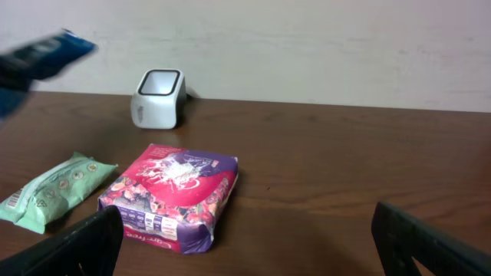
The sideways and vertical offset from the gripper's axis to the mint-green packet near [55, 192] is 230mm to the left and 115mm down.
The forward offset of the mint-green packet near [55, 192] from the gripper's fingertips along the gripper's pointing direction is 172mm.
